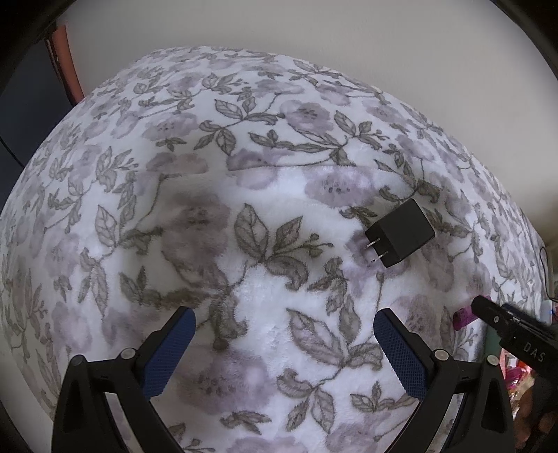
point x=219, y=399 distance from lens: 11.9 cm
point x=460, y=205/point x=293, y=260 farther from lens: point x=460, y=205
camera depth of point x=189, y=125: 20.1 cm
farther of point x=313, y=321 and point x=449, y=248: point x=449, y=248
depth to point x=325, y=132: 21.7 cm
